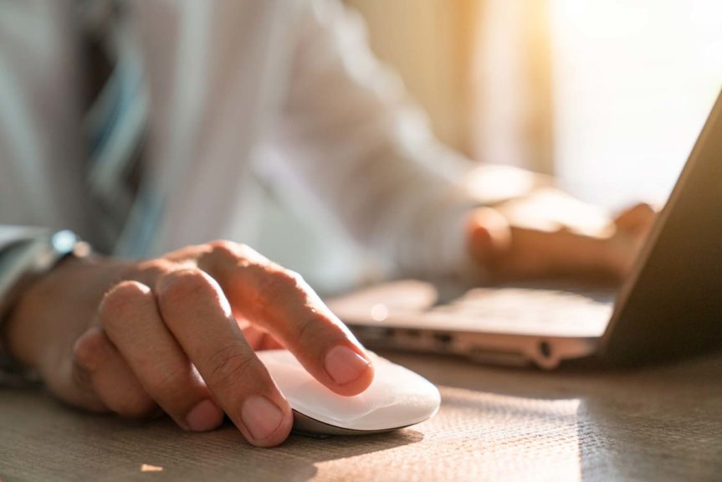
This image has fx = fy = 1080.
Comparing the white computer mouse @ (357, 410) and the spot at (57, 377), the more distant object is the spot at (57, 377).
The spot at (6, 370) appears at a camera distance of 59.2 cm.
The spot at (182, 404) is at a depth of 45.4 cm.
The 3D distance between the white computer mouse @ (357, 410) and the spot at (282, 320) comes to 5.9 cm.
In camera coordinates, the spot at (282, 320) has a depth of 46.0 cm.
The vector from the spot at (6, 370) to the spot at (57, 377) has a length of 8.6 cm.
